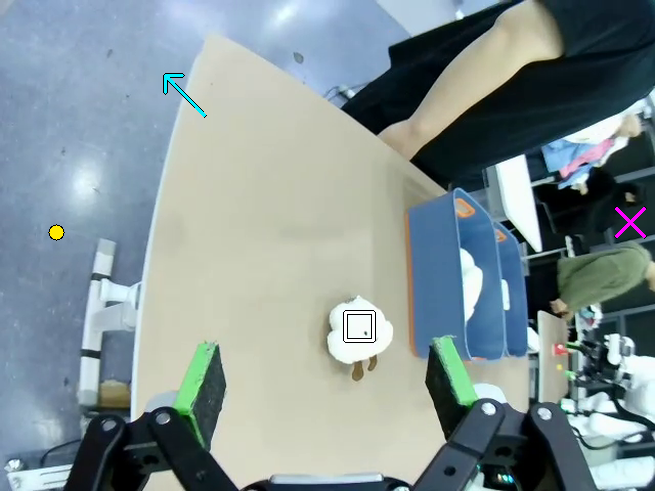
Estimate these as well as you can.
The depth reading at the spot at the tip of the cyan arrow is 120.7cm.
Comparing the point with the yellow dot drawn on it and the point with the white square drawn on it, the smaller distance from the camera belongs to the point with the white square drawn on it.
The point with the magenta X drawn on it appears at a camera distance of 316.7cm.
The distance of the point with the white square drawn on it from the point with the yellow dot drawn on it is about 93.9cm.
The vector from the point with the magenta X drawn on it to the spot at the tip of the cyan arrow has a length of 449.3cm.
